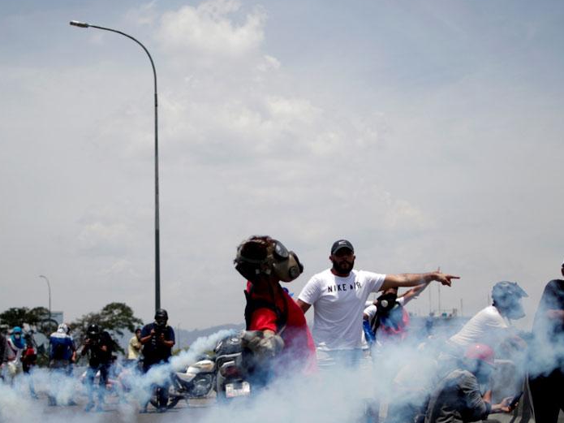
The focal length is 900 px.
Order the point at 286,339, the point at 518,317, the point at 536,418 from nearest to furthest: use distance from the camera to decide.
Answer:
the point at 286,339
the point at 536,418
the point at 518,317

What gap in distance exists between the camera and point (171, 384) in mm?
17215

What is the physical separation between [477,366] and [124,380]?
32.5ft

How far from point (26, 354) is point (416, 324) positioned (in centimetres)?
1207

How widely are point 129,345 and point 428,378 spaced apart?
10.3 meters

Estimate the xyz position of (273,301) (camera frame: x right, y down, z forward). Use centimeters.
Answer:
(-5, 54, 533)

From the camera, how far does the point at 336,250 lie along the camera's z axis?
24.6 ft

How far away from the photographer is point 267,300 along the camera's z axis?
209 inches

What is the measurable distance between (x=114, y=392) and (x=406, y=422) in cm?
848

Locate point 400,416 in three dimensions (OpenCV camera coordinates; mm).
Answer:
(1409, 2451, 10737)

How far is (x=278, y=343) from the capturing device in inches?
201

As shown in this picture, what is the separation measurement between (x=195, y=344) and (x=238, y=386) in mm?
4526

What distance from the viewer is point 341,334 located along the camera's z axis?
7579mm

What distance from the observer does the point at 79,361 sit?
18.2 m

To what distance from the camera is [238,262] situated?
536cm

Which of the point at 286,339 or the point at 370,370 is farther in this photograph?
the point at 370,370

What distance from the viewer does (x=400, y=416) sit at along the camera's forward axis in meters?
10.7

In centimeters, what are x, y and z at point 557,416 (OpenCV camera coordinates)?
(228, 170, 750)

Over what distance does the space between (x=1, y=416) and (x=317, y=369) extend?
12.5 meters

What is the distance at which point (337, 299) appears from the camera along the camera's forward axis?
7523mm

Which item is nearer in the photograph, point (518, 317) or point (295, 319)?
point (295, 319)

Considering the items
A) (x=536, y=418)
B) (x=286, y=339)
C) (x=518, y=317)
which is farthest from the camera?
(x=518, y=317)
